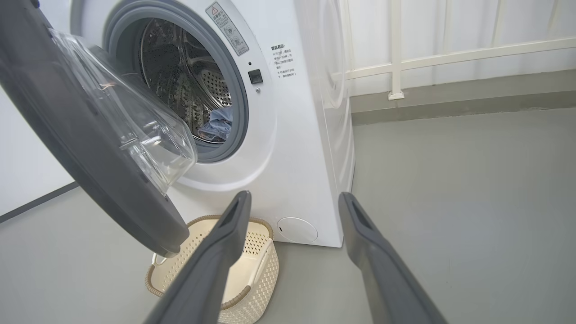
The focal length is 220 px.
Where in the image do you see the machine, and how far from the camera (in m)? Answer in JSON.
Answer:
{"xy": [294, 195], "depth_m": 0.487}

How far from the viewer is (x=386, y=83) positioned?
112.4cm

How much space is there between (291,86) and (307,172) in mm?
171

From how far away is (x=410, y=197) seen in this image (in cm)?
65.0

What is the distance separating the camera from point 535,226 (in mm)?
473

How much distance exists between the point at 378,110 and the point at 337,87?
60.0 cm

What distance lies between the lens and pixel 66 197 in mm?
1398

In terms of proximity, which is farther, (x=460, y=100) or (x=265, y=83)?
(x=460, y=100)

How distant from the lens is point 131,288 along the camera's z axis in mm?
636

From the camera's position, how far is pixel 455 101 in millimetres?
934

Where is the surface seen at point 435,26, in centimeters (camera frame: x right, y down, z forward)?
(64.2, -58.5, 93.3)

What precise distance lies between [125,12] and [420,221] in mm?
780

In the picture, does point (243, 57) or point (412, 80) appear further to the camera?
point (412, 80)

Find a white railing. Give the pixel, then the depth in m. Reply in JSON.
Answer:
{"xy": [396, 59], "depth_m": 1.005}

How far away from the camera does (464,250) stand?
0.479 metres

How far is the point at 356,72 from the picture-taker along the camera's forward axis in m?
1.081

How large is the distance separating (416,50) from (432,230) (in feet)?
2.808

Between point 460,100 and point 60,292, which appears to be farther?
point 460,100

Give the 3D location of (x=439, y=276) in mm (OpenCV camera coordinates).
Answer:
(315, 240, 448)
